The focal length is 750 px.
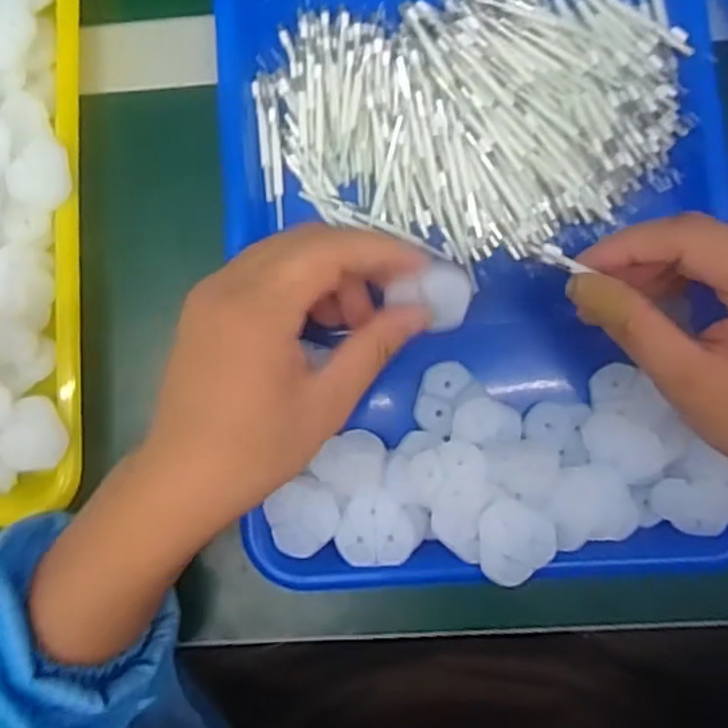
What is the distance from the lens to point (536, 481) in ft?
1.197

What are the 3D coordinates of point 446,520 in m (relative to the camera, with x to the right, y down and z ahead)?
(0.038, 0.072, 0.358)

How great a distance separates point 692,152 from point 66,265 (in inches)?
12.65

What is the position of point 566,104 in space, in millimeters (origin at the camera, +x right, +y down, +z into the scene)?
(103, -133, 376)

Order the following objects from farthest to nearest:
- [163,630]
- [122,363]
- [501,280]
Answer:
[501,280], [122,363], [163,630]

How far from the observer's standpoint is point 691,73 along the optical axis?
14.54 inches

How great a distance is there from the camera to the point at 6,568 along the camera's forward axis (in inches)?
12.55

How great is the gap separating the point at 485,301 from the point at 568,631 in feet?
0.771

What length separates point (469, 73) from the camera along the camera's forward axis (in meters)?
0.378

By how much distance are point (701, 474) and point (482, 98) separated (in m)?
0.210

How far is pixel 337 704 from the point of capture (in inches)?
18.49

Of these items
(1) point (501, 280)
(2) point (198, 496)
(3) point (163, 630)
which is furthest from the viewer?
(1) point (501, 280)

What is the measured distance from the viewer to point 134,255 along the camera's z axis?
1.358 ft

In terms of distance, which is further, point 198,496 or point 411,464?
point 411,464

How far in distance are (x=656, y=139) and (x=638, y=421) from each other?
0.464 feet

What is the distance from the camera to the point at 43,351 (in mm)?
378

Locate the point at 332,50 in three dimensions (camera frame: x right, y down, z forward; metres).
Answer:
(-0.017, -0.166, 0.381)

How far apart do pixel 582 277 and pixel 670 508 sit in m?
0.134

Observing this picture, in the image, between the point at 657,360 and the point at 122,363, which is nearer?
the point at 657,360

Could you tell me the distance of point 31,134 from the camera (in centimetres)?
37.3

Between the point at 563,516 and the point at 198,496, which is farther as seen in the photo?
the point at 563,516

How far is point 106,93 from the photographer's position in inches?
15.36

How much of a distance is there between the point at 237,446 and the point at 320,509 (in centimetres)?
8.8
